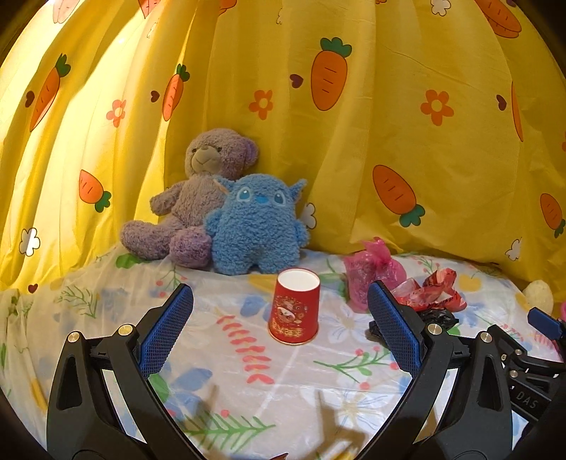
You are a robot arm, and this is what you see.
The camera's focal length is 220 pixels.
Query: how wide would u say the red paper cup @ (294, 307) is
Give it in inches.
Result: 2.3 in
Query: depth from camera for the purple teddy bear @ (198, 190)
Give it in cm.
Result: 48.6 cm
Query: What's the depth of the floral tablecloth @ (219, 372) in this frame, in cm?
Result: 19.7 cm
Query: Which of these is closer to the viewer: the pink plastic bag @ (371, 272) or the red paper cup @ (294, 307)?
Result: The red paper cup
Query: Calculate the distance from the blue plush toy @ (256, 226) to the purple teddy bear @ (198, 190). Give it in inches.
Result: 8.1 in
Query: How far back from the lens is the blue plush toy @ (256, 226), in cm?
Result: 37.8 cm
